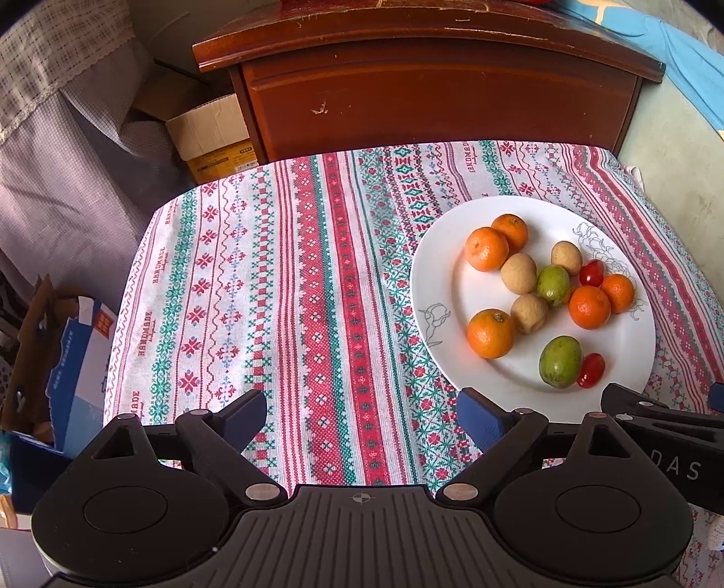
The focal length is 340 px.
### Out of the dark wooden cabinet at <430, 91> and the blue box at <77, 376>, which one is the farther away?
the blue box

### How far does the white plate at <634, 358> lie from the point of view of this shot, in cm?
roughly 18.9 cm

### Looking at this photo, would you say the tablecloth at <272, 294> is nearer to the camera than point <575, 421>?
no

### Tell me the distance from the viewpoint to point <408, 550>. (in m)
roughly 0.044 m

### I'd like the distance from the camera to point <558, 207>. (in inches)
roughly 10.3 in

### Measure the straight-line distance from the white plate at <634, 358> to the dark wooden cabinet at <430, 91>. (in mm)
roughly 287 mm

